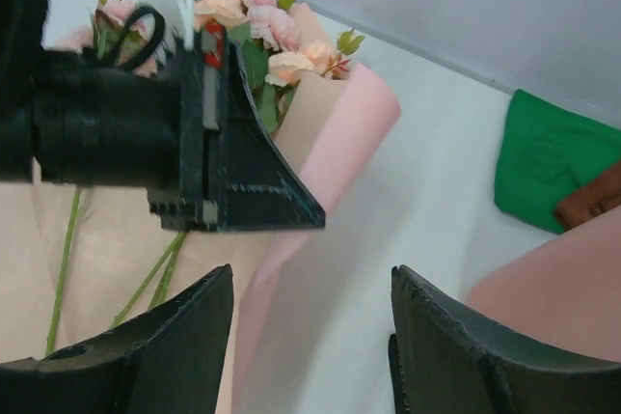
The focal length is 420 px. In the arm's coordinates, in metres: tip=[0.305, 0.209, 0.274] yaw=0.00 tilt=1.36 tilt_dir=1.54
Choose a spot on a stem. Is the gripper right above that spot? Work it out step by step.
Stem: pixel (131, 301)
Going straight down, the gripper lands at: (283, 372)
Gap right in the picture: about -0.144 m
Gap up in the picture: about 0.062 m
Picture right, in the arm's axes = (cos(yaw), sin(yaw)) = (cos(0.00), sin(0.00)) = (1.000, 0.000)
Picture up, in the arm's axes = (-sin(yaw), cos(yaw)) = (0.000, 1.000)
Move = gap right * picture right + gap up * picture up = -0.144 * (1.000, 0.000) + 0.062 * (0.000, 1.000) = (-0.144, 0.062) m
Goal = tip + move = (0.305, 0.209) + (-0.144, 0.062) = (0.161, 0.271) m
Length of the move = sqrt((-0.144)^2 + 0.062^2) = 0.157 m
Lined up (within 0.02 m)? 0.157 >= 0.02, so no
